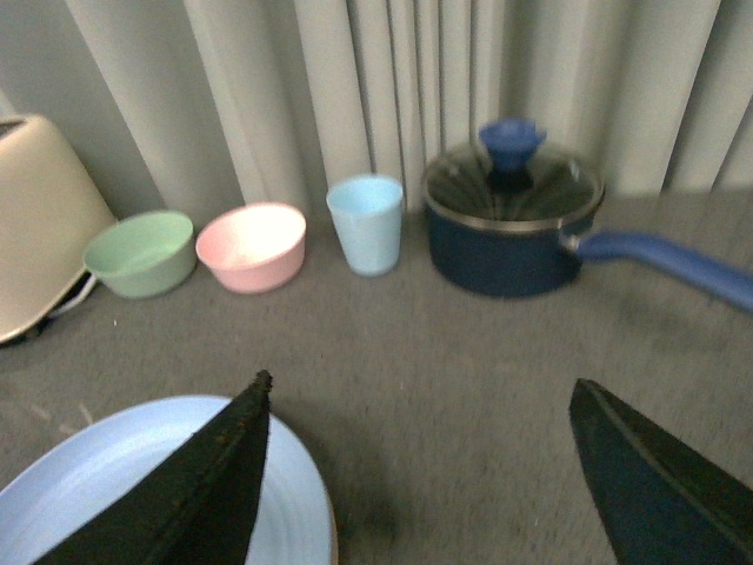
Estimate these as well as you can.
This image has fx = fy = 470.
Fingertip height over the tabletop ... 8.7 inches
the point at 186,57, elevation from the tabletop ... 7.8 inches
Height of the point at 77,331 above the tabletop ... 0.0 inches
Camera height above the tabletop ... 11.9 inches
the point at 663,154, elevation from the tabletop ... 2.0 inches
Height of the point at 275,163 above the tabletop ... 3.2 inches
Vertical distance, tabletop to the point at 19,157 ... 5.9 inches
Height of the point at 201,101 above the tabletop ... 6.0 inches
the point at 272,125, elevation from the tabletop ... 4.9 inches
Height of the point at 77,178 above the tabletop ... 4.1 inches
